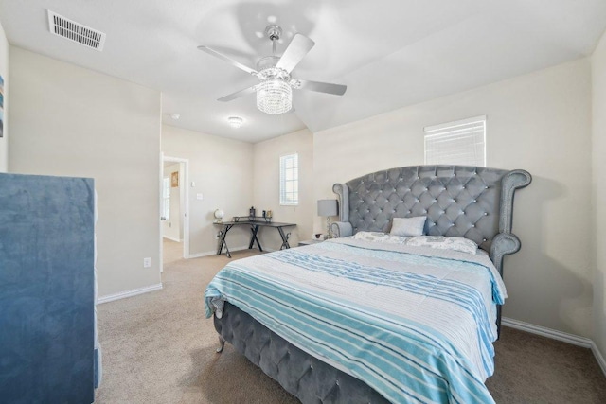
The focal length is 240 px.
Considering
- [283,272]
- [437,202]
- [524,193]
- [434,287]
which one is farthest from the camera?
[437,202]

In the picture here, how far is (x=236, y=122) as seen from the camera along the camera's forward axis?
14.1 feet

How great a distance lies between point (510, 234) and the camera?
90.6 inches

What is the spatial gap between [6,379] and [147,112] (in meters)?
3.08

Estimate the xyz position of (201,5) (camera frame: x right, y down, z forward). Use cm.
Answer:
(-80, -156, 190)

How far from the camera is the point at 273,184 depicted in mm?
5793

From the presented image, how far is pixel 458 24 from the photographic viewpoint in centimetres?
212

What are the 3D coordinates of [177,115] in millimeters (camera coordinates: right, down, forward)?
(-2233, -1534, 4289)

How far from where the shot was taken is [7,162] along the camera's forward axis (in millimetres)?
2445

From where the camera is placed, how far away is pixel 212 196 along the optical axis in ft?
18.3

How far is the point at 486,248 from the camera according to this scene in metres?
2.58

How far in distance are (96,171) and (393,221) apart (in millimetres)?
3748

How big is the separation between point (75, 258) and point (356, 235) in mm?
2747

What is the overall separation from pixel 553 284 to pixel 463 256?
3.43ft

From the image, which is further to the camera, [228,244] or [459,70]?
[228,244]

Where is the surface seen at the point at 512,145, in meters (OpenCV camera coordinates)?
(2.19, -0.59, 2.52)

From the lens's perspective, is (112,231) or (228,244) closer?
(112,231)

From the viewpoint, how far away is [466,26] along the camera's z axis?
2.14 metres

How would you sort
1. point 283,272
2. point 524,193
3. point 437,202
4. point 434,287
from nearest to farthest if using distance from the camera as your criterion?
1. point 434,287
2. point 283,272
3. point 524,193
4. point 437,202

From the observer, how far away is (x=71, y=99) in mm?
2797

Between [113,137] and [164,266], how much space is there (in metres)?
2.59

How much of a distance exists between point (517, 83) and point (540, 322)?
2405 millimetres

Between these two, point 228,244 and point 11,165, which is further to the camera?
point 228,244
